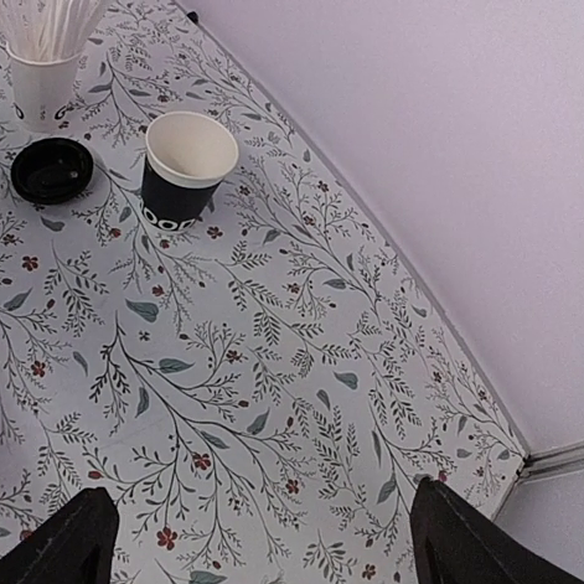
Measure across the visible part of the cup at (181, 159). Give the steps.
Actual span ~ 11.6 cm
Endpoints: (143, 213), (211, 118)
Span in pixels = sqrt((211 - 143)**2 + (213 - 118)**2) = 117 px
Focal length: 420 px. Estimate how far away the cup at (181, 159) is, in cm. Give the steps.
Depth = focal length * actual span / span in pixels = 420 * 11.6 / 117 = 41.6 cm
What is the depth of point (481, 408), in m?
0.509
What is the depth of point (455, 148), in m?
0.469
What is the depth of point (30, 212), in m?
0.386
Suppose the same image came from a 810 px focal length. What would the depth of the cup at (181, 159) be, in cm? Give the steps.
Depth = focal length * actual span / span in pixels = 810 * 11.6 / 117 = 80.3 cm
